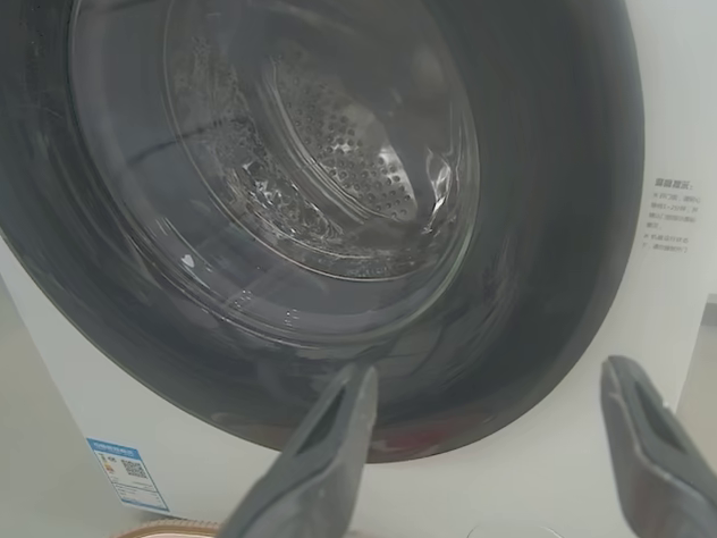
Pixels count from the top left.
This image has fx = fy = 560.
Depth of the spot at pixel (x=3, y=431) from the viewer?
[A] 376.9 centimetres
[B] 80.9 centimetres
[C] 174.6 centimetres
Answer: [B] 80.9 centimetres
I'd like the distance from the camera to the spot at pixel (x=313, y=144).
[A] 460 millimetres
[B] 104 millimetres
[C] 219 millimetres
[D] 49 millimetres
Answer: [A] 460 millimetres
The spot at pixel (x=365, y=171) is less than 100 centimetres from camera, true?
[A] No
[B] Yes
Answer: [B] Yes
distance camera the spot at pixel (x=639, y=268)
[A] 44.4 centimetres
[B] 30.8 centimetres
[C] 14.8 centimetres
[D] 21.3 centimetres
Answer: [B] 30.8 centimetres
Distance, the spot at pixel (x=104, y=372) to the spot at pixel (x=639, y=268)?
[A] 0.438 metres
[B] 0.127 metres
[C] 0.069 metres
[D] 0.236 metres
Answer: [A] 0.438 metres
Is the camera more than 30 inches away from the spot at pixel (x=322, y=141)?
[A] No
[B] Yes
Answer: [A] No
